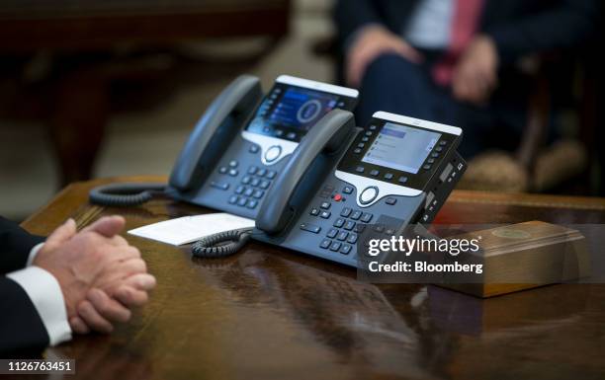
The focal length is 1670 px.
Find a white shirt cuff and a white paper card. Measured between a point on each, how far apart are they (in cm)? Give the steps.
White shirt cuff: at (45, 300), depth: about 163.3 cm
White paper card: at (192, 228), depth: about 199.9 cm
Offset across the image: about 13.5 cm
Depth offset = 199.9 - 163.3 = 36.6 cm
Distance = sqrt(offset across the image^2 + depth offset^2) = sqrt(13.5^2 + 36.6^2) = 39.0 cm
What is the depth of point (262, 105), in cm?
214.8
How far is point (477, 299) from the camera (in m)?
1.746
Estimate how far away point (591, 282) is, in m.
1.821
